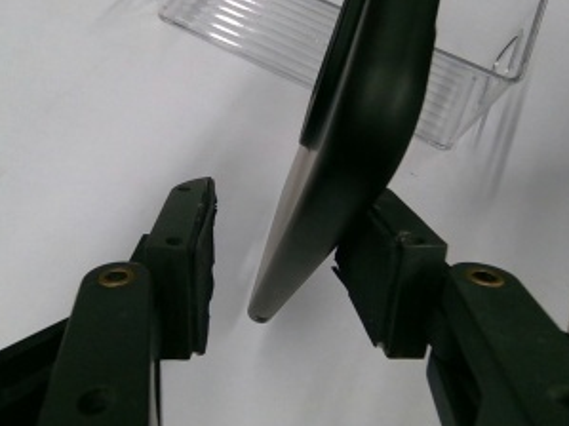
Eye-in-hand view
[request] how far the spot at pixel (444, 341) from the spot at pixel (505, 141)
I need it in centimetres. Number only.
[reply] 29.2
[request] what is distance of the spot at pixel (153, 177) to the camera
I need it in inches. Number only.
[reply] 10.5
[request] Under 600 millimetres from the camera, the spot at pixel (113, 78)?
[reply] yes
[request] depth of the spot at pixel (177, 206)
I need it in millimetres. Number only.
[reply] 95
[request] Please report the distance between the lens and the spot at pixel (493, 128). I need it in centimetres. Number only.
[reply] 32.9
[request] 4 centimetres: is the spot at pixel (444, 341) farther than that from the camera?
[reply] yes
